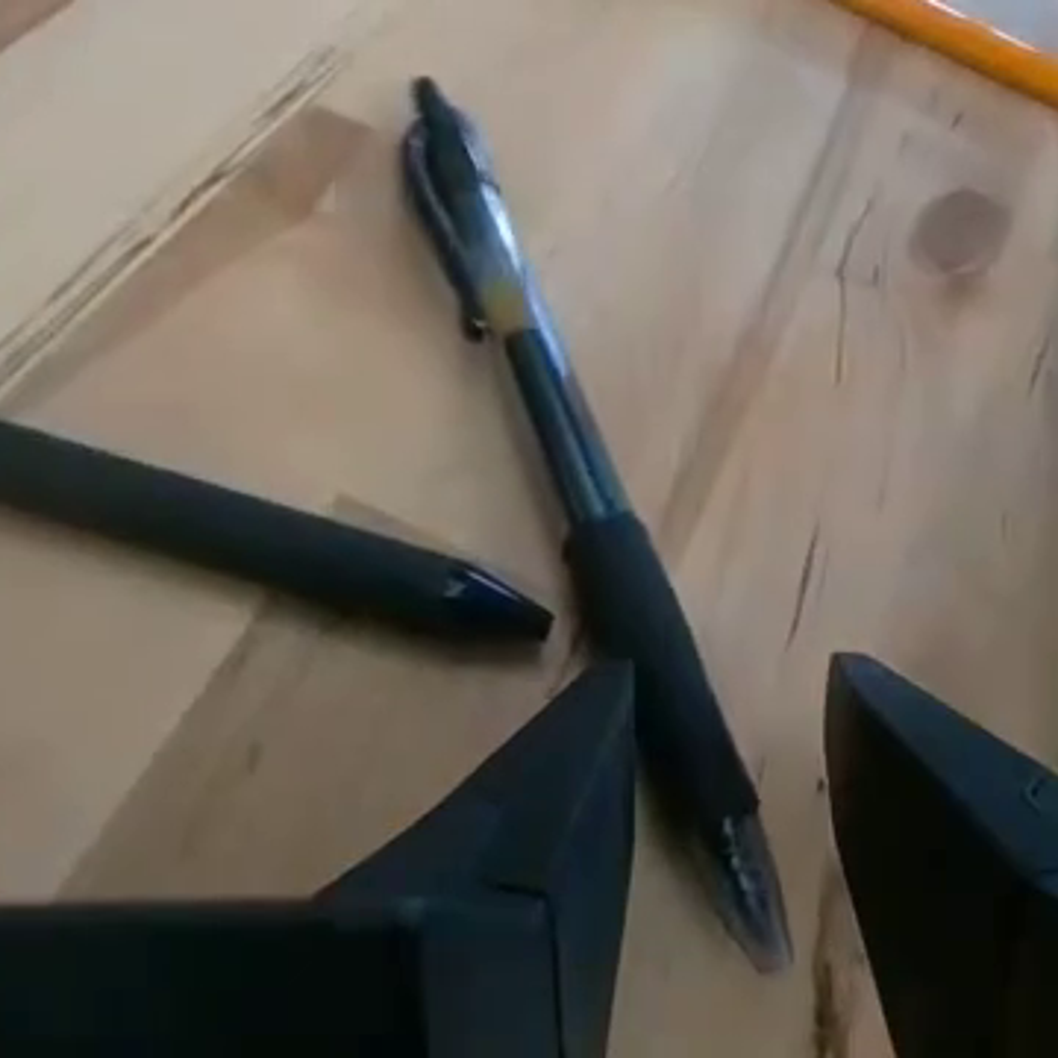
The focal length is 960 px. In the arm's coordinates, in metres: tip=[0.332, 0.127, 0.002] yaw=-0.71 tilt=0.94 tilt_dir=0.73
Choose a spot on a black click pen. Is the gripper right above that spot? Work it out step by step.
Black click pen: at (633, 589)
Spot straight below the gripper: (717, 712)
Error right in the image ≈ -0.010 m
Error up in the image ≈ 0.015 m
Image right, in the arm's axes = (cos(yaw), sin(yaw)) = (cos(-0.71), sin(-0.71)) = (0.758, -0.652)
Image up, in the arm's axes = (-sin(yaw), cos(yaw)) = (0.652, 0.758)
Move = error right × image right + error up × image up = -0.010 × (0.758, -0.652) + 0.015 × (0.652, 0.758) = (0.002, 0.018) m
Target = tip + move = (0.332, 0.127) + (0.002, 0.018) = (0.334, 0.145) m
Distance to move = √(0.002² + 0.018²) = 0.018 m
Lined up (within 0.02 m)? 0.018 < 0.02, so yes
